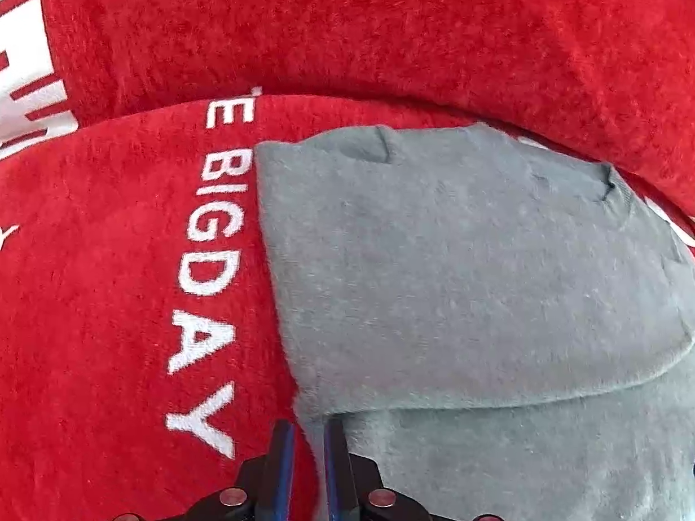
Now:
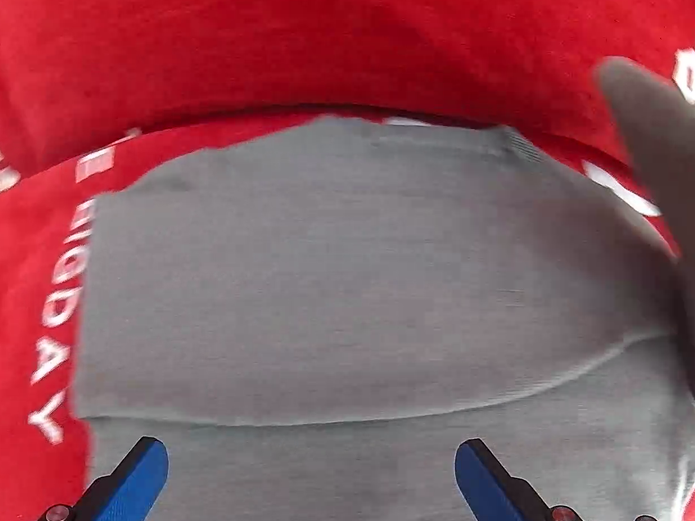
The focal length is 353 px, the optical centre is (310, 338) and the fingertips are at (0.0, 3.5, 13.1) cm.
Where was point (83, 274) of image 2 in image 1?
[245, 233]
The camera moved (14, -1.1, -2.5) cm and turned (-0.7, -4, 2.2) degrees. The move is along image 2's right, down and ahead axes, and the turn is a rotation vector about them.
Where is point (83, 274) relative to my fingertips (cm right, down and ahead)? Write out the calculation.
Match in image 1: (245, 233)
Lens distortion: too large to triangulate
Estimated depth ≈ 21.5 cm
Right of the camera ≈ -16.6 cm
Down from the camera ≈ -4.7 cm
Offset = (right, down, depth) − fingertips = (-16.6, -4.7, 21.5) − (0.0, 3.5, 13.1) = (-16.6, -8.2, 8.4) cm
Between the fingers? no
